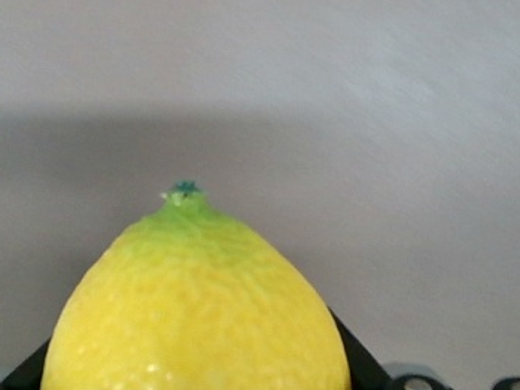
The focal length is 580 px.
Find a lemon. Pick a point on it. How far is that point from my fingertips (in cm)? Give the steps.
Where the fingertips would meet: at (208, 320), depth ~ 16.4 cm
Lemon: at (198, 355), depth ~ 9.8 cm
Ahead = object depth - fingertip depth = 9.8 - 16.4 = -6.6 cm
Right of the fingertips ~ 0.3 cm
Down from the fingertips ~ -1.8 cm
Total distance = sqrt(ahead**2 + right**2 + down**2) = sqrt((-6.6)**2 + 0.3**2 + (-1.8)**2) = 6.8 cm
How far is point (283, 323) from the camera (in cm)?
10.7
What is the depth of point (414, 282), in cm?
24.6
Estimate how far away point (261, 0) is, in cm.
24.5
